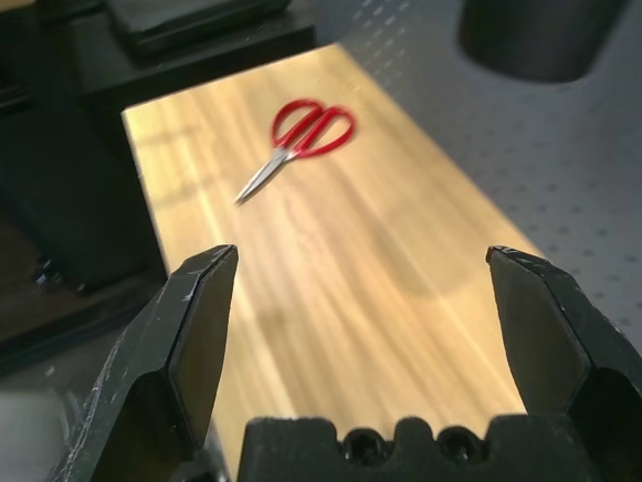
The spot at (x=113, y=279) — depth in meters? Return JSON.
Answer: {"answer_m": 1.067}
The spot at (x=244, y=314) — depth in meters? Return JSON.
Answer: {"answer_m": 0.342}
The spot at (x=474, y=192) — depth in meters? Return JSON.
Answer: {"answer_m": 0.398}
